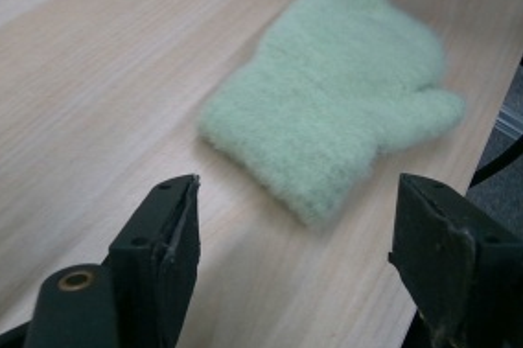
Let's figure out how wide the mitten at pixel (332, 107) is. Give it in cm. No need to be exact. 7 cm
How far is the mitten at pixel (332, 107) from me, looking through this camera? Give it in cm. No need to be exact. 14 cm
